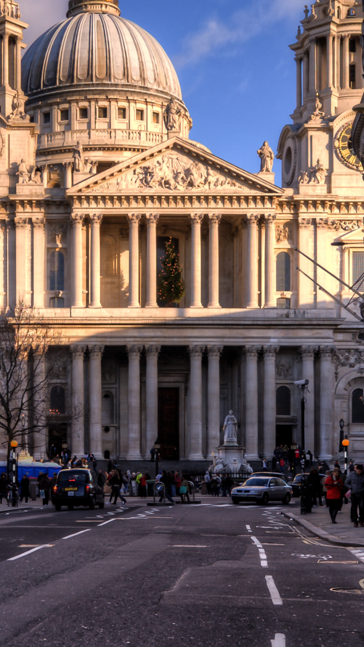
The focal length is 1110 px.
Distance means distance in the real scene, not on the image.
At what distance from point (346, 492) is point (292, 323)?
34732 millimetres

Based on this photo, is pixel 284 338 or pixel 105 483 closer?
pixel 105 483

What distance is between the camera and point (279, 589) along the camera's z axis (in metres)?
15.1

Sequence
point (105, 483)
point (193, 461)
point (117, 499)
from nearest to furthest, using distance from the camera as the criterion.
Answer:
point (117, 499) → point (105, 483) → point (193, 461)

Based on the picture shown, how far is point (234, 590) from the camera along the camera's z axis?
14.9m

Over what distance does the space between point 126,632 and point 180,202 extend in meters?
68.9

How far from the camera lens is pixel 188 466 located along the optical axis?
75.6 meters

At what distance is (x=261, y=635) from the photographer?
11.2 metres

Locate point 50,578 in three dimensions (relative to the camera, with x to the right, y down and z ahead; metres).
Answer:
(-1.84, 3.56, 15.57)

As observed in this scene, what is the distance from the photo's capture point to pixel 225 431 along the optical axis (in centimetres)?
6772

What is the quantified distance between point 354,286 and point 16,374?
24.2 m

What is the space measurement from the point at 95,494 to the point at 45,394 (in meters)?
35.4

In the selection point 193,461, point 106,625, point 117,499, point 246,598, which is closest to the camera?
point 106,625

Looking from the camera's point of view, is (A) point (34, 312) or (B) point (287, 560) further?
(A) point (34, 312)

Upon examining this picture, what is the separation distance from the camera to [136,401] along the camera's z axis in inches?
3040

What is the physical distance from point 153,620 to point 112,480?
125 feet

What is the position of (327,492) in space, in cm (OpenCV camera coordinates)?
(416, 483, 3199)

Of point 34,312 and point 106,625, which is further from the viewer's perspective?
point 34,312

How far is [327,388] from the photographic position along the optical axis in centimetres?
7845

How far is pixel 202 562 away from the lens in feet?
61.5

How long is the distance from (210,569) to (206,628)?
610cm

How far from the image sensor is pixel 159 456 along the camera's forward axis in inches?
2910

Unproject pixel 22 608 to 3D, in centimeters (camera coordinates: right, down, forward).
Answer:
(-179, 320, 1254)
